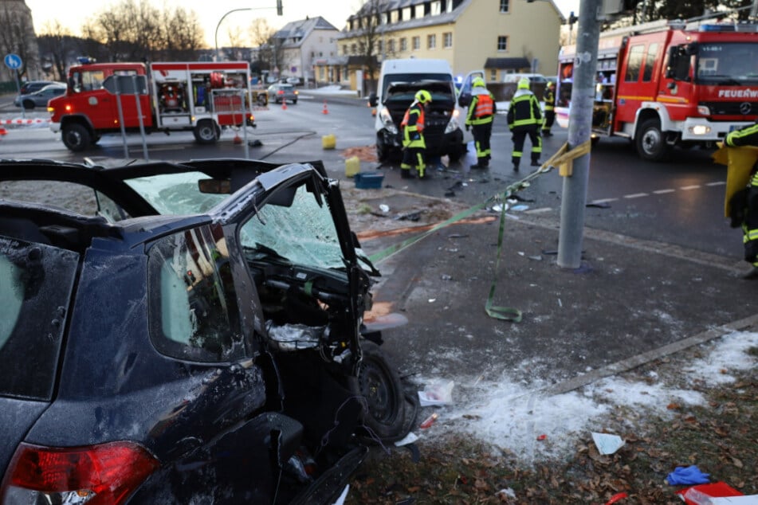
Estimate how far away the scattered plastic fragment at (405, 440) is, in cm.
338.4
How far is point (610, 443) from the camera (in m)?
3.289
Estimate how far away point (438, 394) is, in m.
3.863
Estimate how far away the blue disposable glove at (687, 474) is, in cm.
297.9
